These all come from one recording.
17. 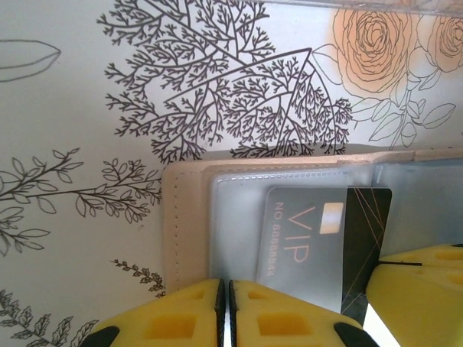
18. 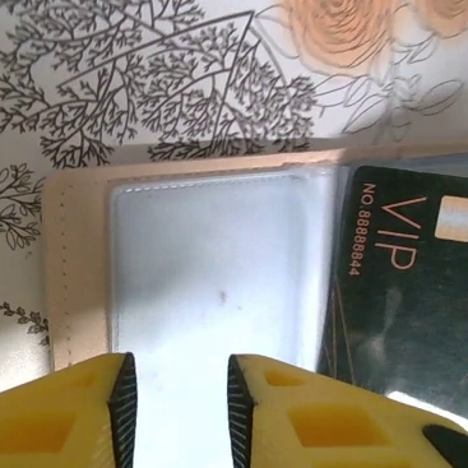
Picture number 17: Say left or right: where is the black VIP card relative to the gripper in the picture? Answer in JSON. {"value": "right"}
